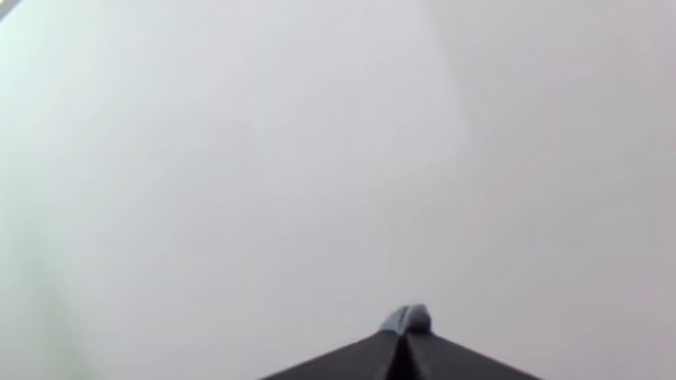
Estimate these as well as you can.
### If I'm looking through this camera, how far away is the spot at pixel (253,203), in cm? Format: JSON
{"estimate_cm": 64.8}

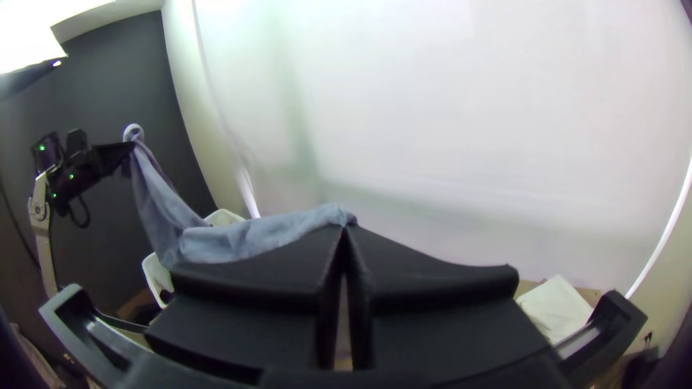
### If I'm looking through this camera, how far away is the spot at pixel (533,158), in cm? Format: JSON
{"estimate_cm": 47.1}

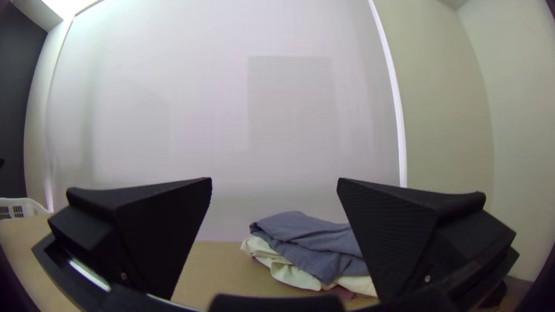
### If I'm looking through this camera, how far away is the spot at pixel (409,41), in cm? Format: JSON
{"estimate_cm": 65.0}

